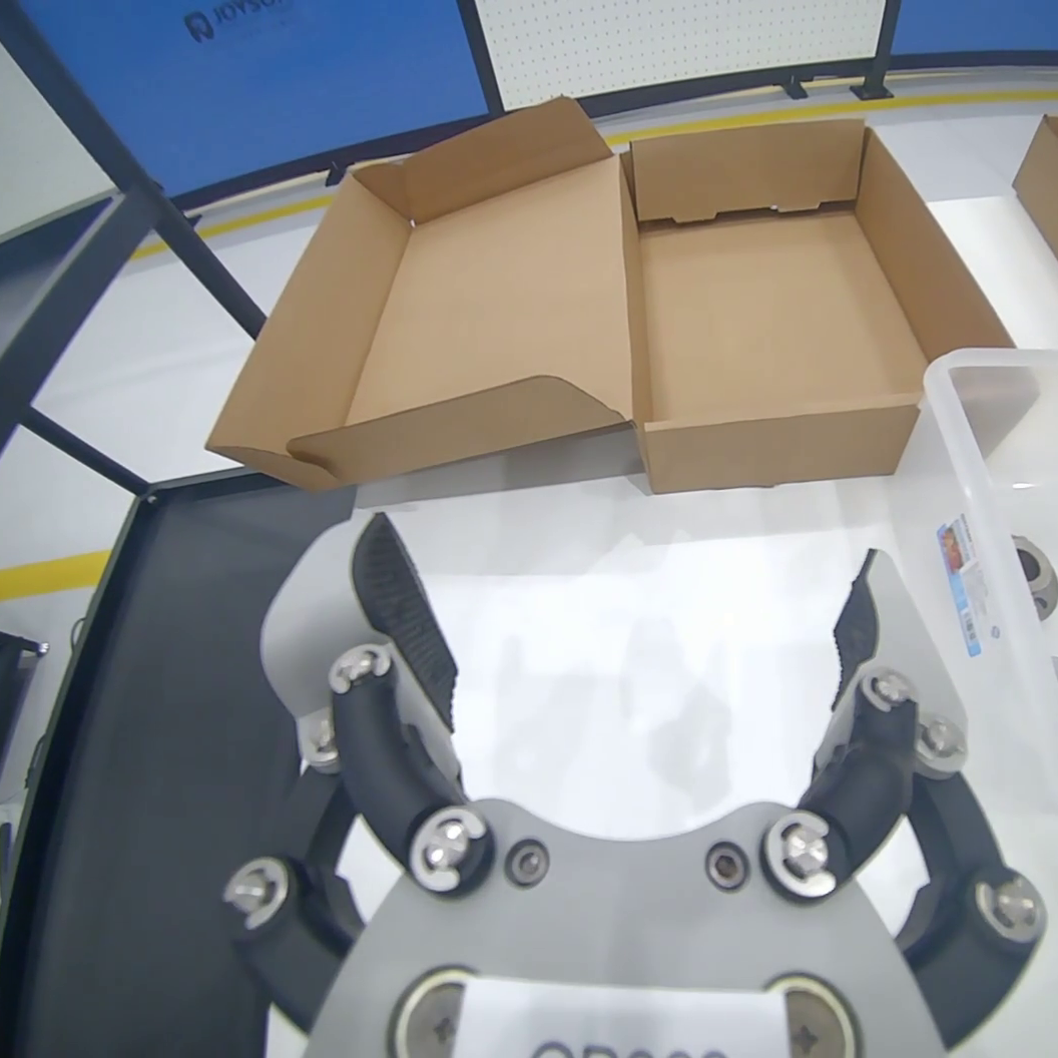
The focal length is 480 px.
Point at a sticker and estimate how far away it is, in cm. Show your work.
Position in the image: (970, 593)
Endpoints: (951, 523), (981, 635)
Apparent size = sqrt((981 - 951)^2 + (635 - 523)^2) = 116 px
Physical size ≈ 4.8 cm
Distance = focal length * physical size / apparent size = 480 * 4.8 / 116 = 19.9 cm
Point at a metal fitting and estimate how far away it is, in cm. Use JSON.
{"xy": [257, 887], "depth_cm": 6.7}
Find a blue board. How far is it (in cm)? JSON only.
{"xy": [208, 89], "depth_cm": 108.0}
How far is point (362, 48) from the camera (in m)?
1.05
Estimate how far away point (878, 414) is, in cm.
23.9
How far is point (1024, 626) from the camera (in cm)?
16.3
